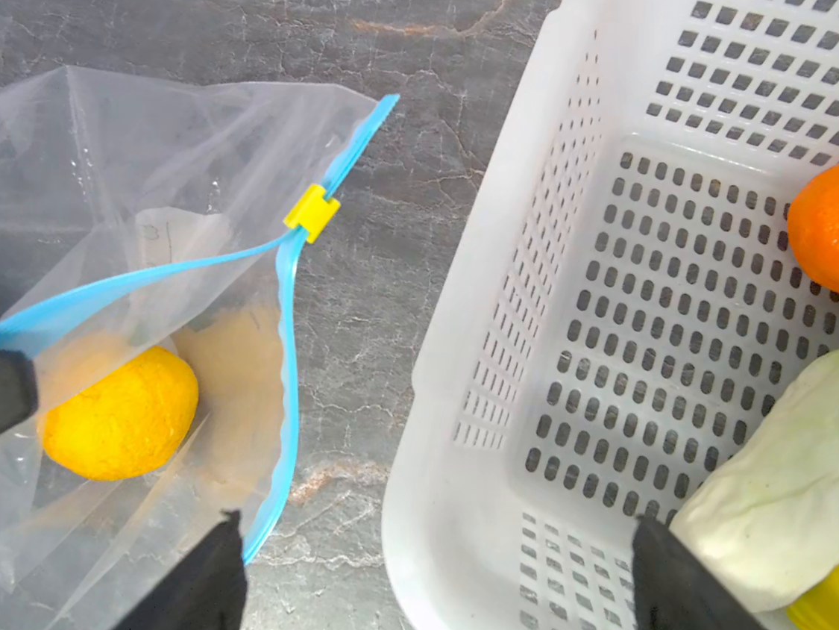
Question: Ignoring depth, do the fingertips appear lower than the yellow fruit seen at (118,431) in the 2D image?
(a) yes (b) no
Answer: a

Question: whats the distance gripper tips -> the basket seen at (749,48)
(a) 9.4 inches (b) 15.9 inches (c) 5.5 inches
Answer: a

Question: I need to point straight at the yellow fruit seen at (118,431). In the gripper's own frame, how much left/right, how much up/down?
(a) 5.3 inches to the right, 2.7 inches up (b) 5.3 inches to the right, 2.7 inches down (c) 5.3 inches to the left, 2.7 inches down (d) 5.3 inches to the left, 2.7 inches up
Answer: c

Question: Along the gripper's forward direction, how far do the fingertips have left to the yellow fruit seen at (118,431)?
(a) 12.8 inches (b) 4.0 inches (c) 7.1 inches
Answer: b

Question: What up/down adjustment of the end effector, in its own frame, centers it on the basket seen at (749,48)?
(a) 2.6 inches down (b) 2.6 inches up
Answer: b

